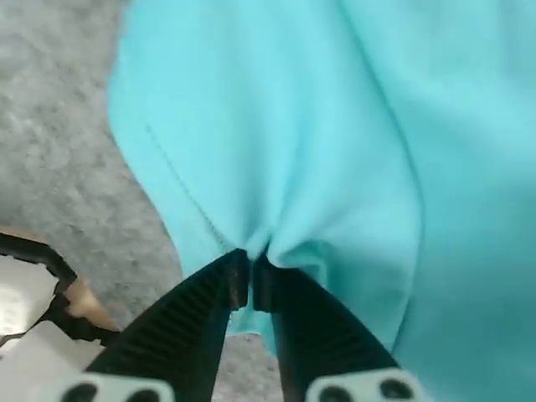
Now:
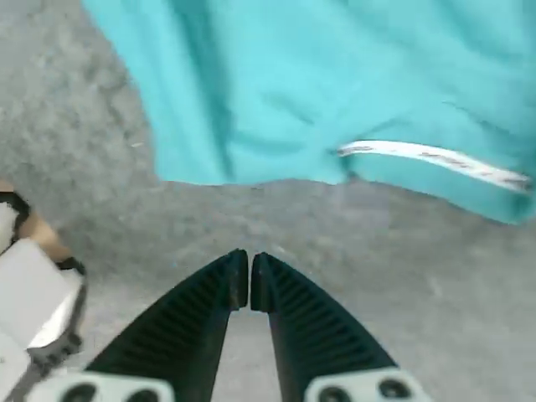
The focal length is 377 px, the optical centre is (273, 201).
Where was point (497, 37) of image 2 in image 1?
out of view
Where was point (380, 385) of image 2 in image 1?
on the gripper
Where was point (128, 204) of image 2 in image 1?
hidden
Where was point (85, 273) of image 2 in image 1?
hidden
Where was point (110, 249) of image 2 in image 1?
hidden
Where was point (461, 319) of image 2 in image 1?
out of view
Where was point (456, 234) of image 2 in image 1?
out of view
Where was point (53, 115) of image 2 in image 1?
[114, 177]
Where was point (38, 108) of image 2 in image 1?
[92, 162]
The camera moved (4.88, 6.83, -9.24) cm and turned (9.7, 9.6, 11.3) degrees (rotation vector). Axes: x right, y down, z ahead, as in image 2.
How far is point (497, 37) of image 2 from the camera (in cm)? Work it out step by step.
In image 1: out of view, so can't triangulate
Depth by eye ≈ 17.5 cm
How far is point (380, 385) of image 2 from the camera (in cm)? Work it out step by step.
In image 1: it moves with the camera, so can't triangulate
Depth by eye ≈ 7.4 cm
